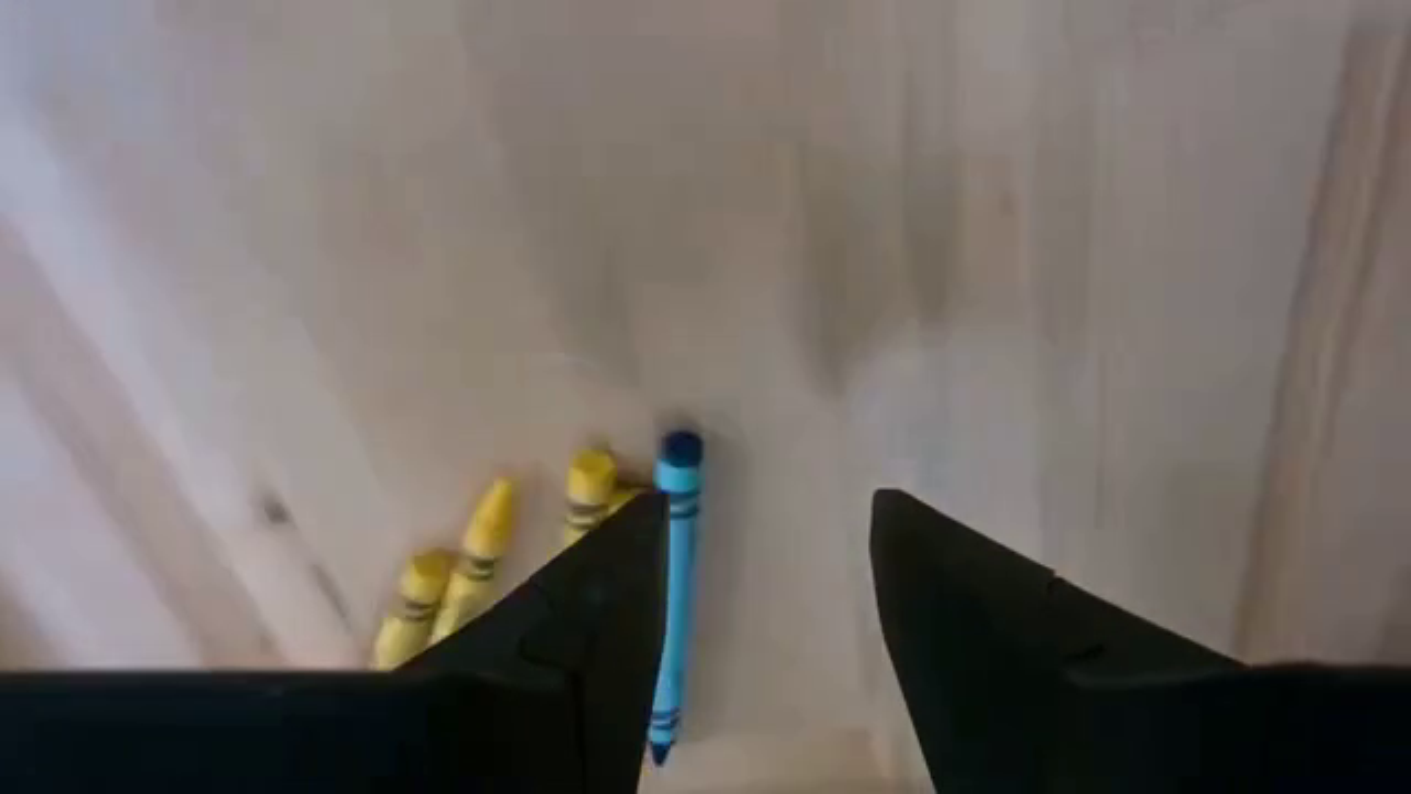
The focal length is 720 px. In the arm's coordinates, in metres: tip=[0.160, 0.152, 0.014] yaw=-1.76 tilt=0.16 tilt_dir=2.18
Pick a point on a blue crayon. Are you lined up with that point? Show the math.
Blue crayon: at (677, 462)
Spot straight below the gripper: (780, 448)
Error right in the picture ~ -0.018 m
Error up in the picture ~ 0.000 m
Picture right, in the arm's axes = (cos(yaw), sin(yaw)) = (cos(-1.76), sin(-1.76)) = (-0.188, -0.982)
Picture up, in the arm's axes = (-sin(yaw), cos(yaw)) = (0.982, -0.188)
Move = error right * picture right + error up * picture up = -0.018 * (-0.188, -0.982) + 0.000 * (0.982, -0.188) = (0.003, 0.018) m
Target = tip + move = (0.160, 0.152) + (0.003, 0.018) = (0.163, 0.170) m
Length of the move = sqrt(0.003**2 + 0.018**2) = 0.018 m
Lined up (within 0.02 m)? 0.018 < 0.02, so yes
